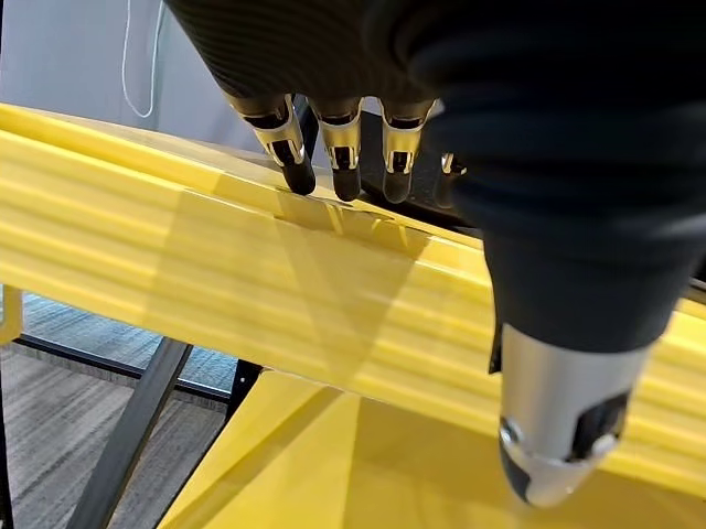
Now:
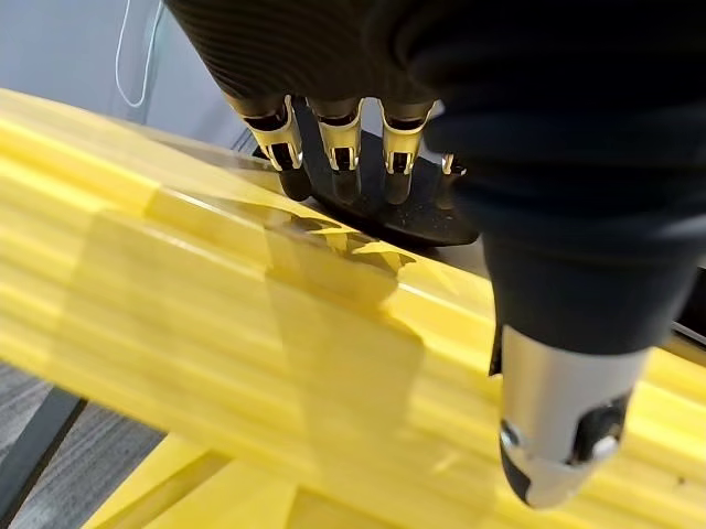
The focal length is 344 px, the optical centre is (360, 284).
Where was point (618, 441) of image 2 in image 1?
on the gripper
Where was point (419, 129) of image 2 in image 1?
on the gripper
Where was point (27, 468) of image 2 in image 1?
[119, 467]
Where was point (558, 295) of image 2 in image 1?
on the gripper
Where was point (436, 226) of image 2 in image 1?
hidden
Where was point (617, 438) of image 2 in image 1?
on the gripper
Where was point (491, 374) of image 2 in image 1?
on the gripper
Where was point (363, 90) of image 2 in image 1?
on the gripper
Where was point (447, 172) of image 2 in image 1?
on the gripper
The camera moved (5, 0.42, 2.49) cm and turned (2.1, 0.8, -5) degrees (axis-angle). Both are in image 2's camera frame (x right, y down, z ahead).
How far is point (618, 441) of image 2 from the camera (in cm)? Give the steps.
In image 1: it moves with the camera, so can't triangulate
Depth ≈ 6.3 cm
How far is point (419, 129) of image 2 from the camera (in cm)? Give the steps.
In image 1: it moves with the camera, so can't triangulate
Depth ≈ 14.5 cm
